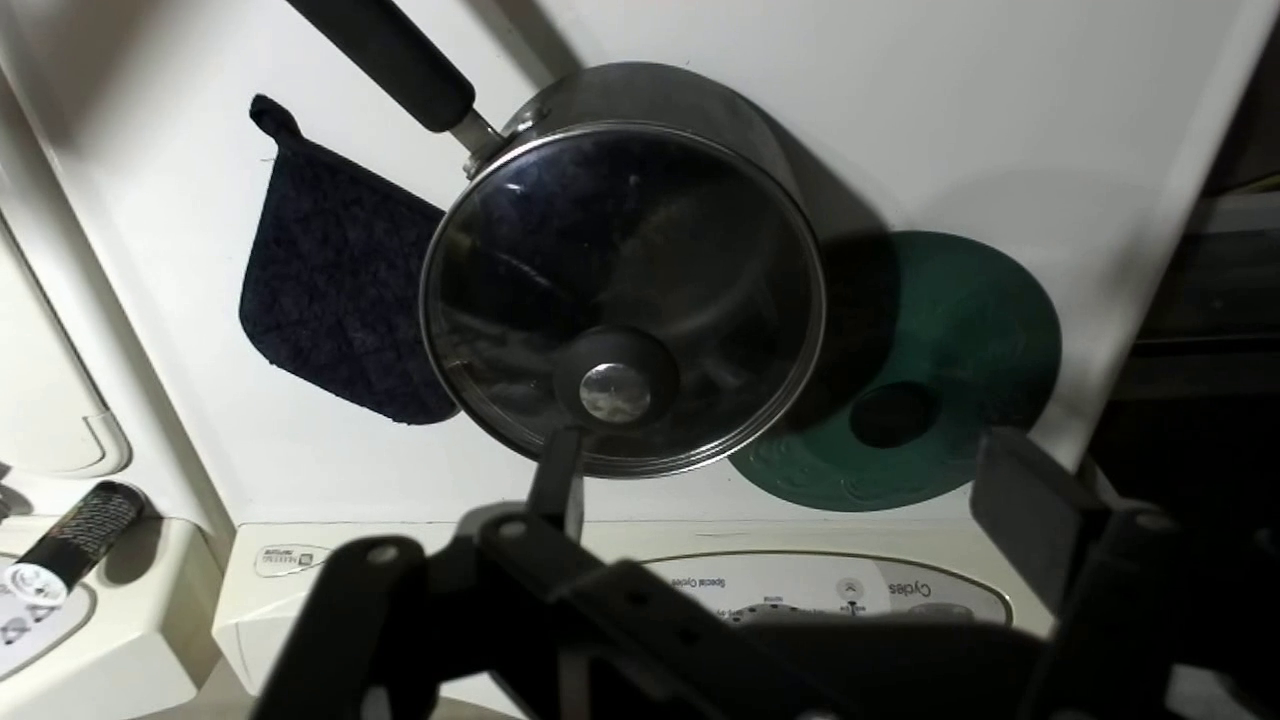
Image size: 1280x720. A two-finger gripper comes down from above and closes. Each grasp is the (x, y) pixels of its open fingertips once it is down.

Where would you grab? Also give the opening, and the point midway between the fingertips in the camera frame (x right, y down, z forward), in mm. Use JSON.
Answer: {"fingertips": [[530, 355], [701, 352]], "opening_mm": 75, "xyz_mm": [-12, -5, 322]}

